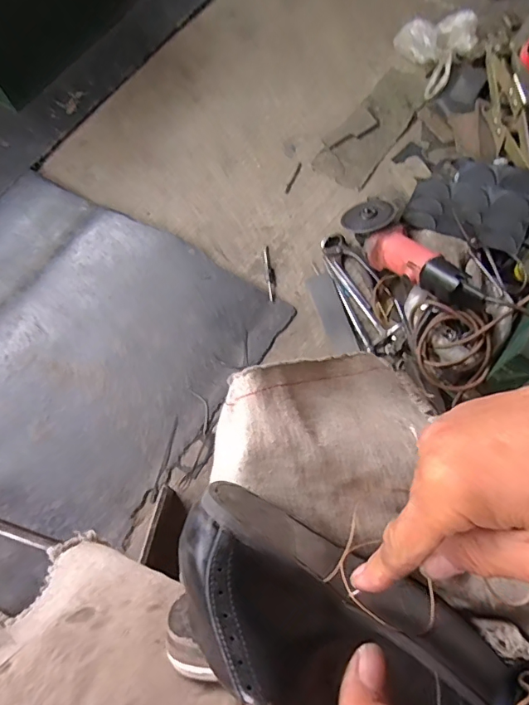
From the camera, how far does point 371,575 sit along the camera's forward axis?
0.751 feet

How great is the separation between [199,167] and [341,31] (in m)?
0.41

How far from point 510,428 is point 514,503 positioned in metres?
0.03

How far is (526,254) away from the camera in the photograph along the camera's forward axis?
28.57 inches

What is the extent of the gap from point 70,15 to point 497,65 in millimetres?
814

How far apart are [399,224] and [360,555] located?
0.61 metres

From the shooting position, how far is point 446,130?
84.6 centimetres

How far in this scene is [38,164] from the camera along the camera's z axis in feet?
2.93

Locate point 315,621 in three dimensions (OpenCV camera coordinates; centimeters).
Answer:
(2.5, 13.1, 22.8)

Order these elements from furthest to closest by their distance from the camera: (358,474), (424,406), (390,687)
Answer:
(424,406) → (358,474) → (390,687)

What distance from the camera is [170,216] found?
0.87m

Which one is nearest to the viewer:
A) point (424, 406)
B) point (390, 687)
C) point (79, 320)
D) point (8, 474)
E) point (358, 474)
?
point (390, 687)

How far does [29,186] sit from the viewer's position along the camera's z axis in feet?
2.89

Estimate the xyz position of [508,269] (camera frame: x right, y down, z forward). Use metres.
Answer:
(0.384, -0.131, 0.736)

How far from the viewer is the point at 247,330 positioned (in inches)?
31.13

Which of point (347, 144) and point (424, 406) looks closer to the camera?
point (424, 406)

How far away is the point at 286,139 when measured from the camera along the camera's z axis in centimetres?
90.5

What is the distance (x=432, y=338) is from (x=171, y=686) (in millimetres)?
607

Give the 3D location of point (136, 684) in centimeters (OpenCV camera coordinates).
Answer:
(-6.9, 17.9, 25.2)

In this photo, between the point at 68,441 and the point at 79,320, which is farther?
the point at 79,320

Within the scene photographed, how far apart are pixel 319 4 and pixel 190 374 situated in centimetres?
81.7

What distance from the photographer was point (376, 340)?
0.78m

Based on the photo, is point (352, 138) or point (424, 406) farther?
point (352, 138)
